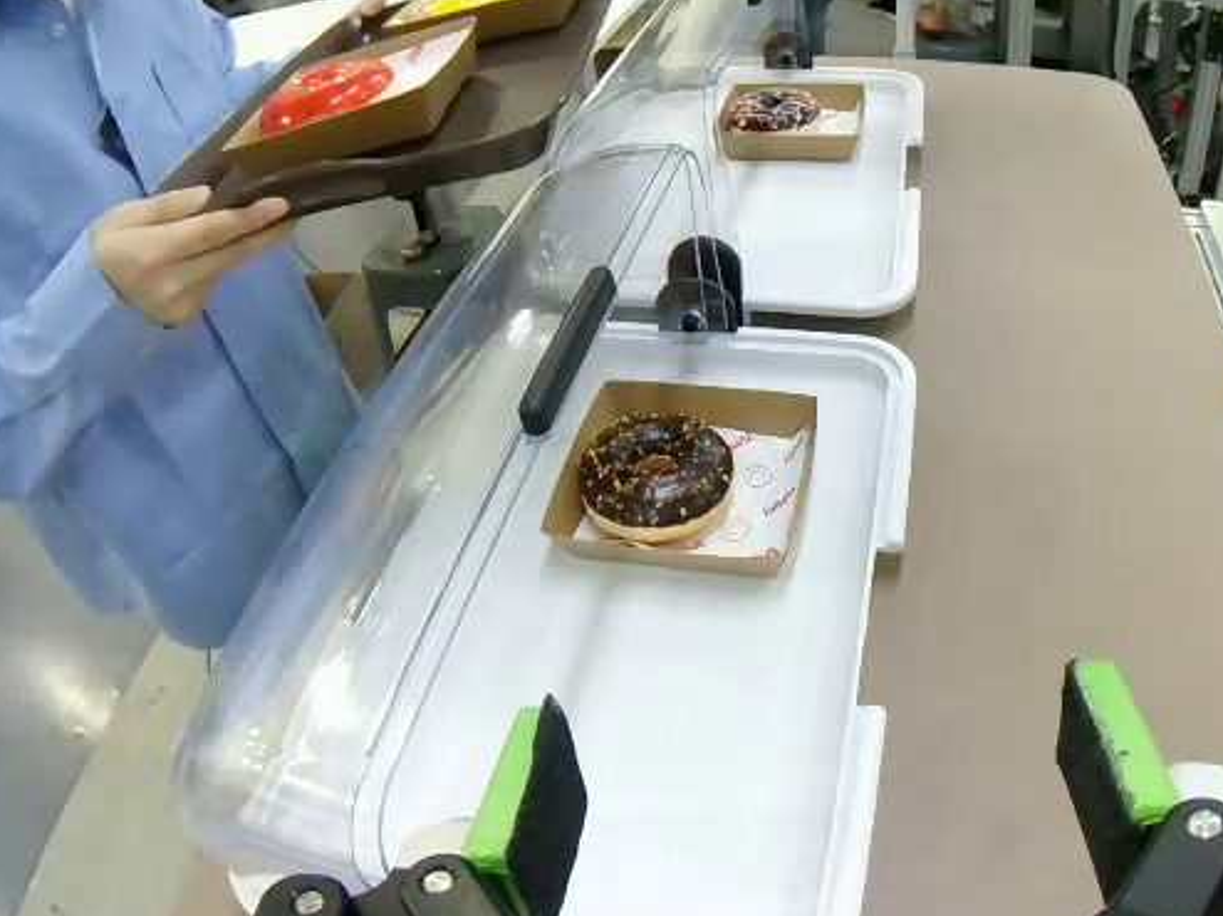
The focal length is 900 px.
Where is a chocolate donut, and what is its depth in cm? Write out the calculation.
Pixel: (657, 466)
Edge pixels: (580, 479), (731, 479)
Apparent size = 731 - 580 = 151 px
True size: about 9.3 cm
Distance from the camera = focal length * true size / apparent size = 900 * 9.3 / 151 = 55.4 cm
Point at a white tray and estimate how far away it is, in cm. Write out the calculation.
Pixel: (706, 687)
Edge pixels: (421, 644), (854, 691)
Apparent size = sqrt((854 - 421)^2 + (691 - 644)^2) = 436 px
True size: about 23.6 cm
Distance from the camera = focal length * true size / apparent size = 900 * 23.6 / 436 = 48.7 cm
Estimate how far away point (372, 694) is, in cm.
44.7
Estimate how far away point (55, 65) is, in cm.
41.3
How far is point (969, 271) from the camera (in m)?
0.78
